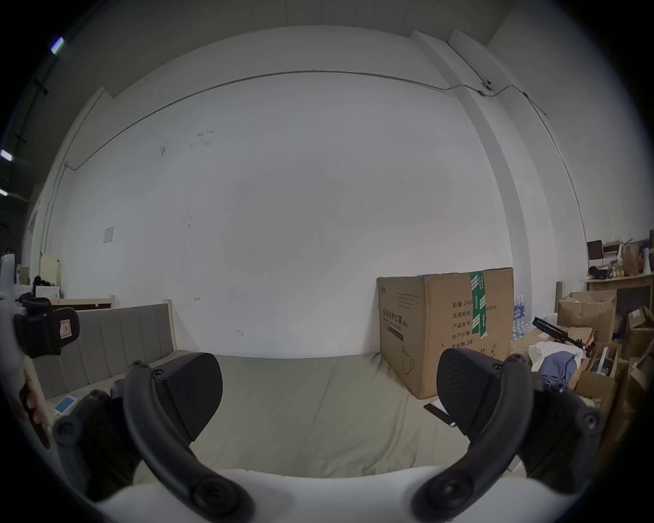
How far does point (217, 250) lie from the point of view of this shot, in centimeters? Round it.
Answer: 121
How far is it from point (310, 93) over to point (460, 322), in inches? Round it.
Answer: 84
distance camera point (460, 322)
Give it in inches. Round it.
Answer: 24
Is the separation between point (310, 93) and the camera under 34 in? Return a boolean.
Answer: false
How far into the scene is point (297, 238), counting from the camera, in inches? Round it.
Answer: 49
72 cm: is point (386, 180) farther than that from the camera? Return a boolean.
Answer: true
